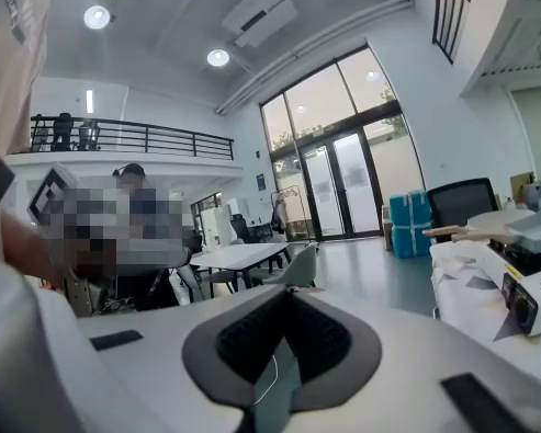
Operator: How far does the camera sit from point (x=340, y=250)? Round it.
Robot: about 313 cm
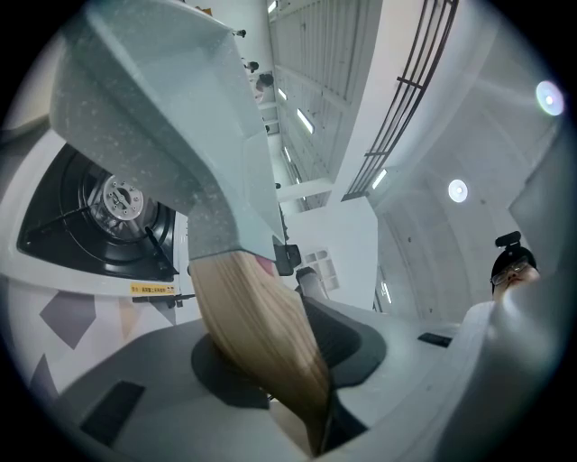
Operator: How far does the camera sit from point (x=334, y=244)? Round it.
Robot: about 325 cm
